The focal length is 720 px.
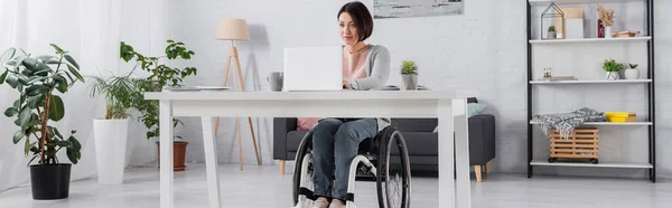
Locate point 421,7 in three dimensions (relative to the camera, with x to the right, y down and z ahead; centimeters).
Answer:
(69, -78, 579)

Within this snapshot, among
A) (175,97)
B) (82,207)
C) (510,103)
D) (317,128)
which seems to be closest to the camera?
(175,97)

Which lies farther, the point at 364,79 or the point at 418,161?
the point at 418,161

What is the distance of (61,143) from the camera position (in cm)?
418

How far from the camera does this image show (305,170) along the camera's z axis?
2.84 meters

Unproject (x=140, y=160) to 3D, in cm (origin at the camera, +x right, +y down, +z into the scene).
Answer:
(-168, 49, 617)

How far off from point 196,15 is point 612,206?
13.4 feet

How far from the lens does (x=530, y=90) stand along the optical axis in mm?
5414

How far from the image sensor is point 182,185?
192 inches

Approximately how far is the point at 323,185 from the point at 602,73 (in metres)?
3.34

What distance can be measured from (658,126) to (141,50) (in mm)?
4168

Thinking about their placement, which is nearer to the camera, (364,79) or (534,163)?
(364,79)

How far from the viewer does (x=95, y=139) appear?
188 inches

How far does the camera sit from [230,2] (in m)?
6.43

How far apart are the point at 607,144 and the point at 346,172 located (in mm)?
3306

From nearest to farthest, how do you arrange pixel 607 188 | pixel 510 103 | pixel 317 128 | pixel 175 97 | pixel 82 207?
pixel 175 97
pixel 317 128
pixel 82 207
pixel 607 188
pixel 510 103

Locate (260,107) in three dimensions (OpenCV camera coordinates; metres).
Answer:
(-0.25, 0.01, 2.40)

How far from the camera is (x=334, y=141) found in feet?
9.49

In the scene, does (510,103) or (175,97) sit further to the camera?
(510,103)

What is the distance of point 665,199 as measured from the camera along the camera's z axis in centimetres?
417

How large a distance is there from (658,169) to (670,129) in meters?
0.31

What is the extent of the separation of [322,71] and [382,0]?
362 centimetres

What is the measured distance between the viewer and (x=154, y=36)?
6.28 meters
